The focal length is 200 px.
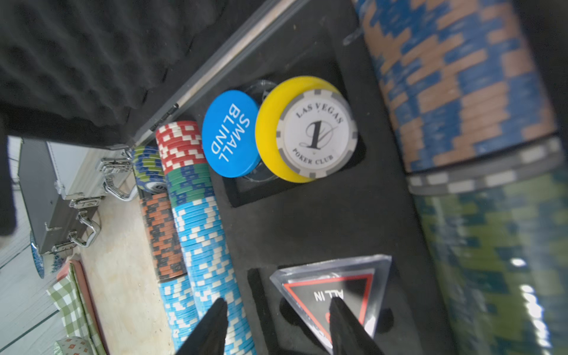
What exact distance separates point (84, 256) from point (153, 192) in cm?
48.3

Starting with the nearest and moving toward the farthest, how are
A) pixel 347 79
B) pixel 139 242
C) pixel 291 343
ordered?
pixel 347 79 → pixel 291 343 → pixel 139 242

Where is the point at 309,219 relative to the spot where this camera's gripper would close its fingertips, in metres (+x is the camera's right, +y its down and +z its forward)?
(0.014, -0.033, 0.008)

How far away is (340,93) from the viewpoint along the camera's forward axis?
95 mm

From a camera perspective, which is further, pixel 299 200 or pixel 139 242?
pixel 139 242

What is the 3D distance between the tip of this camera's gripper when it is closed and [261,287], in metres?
0.044

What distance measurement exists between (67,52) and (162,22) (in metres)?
0.065

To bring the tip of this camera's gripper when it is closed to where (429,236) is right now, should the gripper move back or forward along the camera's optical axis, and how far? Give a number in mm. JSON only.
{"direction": "back", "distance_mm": 21}

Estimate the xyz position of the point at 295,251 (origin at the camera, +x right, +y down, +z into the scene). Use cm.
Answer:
(0.8, 3.6, 11.0)

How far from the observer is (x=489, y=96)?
54 mm

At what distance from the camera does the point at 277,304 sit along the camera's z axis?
0.130 meters

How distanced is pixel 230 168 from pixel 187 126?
5.3 centimetres

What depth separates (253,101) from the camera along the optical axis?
110 millimetres

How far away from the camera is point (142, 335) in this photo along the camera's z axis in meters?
0.348

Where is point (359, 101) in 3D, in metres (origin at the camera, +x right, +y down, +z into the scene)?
(0.033, -0.032, 0.084)

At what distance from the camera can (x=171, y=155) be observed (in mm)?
141

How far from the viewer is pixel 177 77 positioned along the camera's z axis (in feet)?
0.476

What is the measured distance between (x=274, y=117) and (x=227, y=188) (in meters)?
0.059

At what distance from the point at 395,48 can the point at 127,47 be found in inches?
6.29

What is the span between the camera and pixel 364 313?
3.85 inches

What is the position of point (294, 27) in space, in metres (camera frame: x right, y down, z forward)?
(0.007, -0.072, 0.099)

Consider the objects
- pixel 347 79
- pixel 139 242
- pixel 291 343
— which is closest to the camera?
pixel 347 79

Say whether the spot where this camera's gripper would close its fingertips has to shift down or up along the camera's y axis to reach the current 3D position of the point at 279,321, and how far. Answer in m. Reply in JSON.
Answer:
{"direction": "down", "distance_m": 0.035}

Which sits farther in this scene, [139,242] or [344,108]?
[139,242]

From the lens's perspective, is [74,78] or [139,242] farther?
[139,242]

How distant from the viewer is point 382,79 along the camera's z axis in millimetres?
74

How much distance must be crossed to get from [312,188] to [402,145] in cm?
4.2
